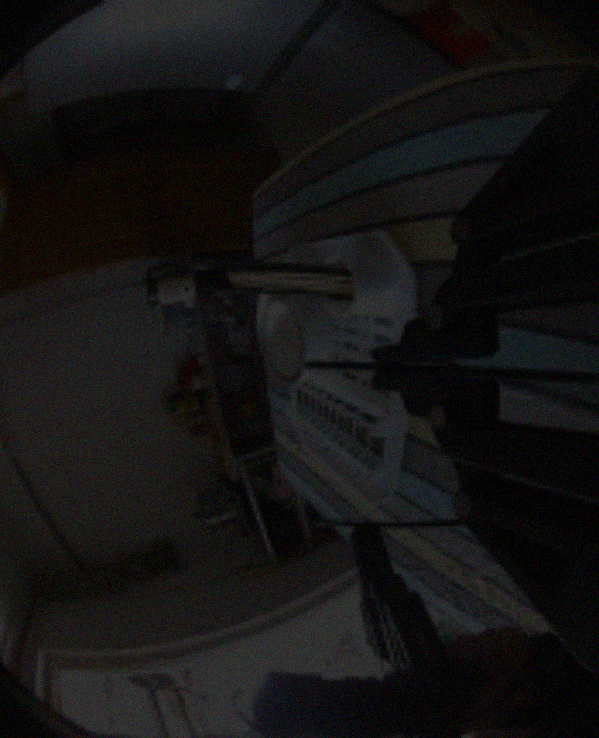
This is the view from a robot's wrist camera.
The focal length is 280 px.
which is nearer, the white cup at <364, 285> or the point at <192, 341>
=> the white cup at <364, 285>
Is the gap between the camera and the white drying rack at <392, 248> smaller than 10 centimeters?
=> no
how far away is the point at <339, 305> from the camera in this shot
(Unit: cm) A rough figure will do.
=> around 32 centimeters
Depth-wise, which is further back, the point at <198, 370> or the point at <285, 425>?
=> the point at <198, 370>
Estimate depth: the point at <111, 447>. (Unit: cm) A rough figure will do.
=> around 141 centimeters
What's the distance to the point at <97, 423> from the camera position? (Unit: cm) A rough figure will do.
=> around 137 centimeters
